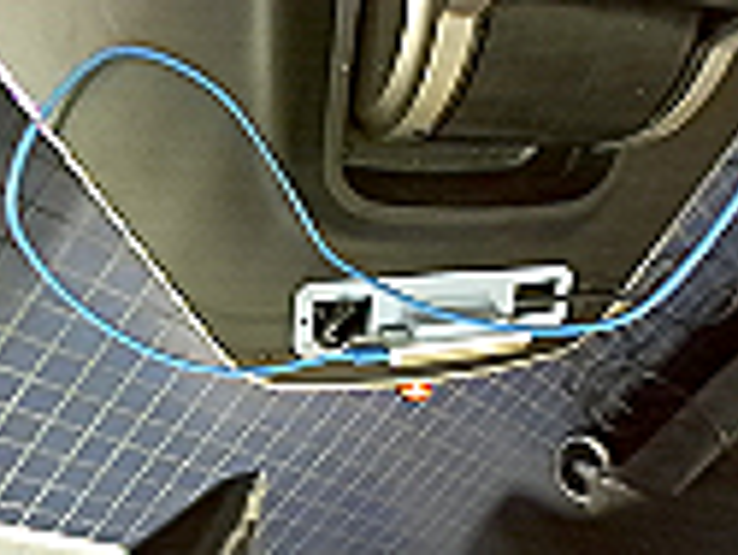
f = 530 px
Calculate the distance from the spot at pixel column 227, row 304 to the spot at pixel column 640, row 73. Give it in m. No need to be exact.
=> 0.25 m
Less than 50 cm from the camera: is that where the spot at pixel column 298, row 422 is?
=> Nope
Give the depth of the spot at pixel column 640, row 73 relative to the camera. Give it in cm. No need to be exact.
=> 27 cm
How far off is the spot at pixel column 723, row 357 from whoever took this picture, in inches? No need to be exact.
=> 49 in
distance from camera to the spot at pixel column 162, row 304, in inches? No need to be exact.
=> 26 in
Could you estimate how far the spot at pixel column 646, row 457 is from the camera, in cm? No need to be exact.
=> 102 cm
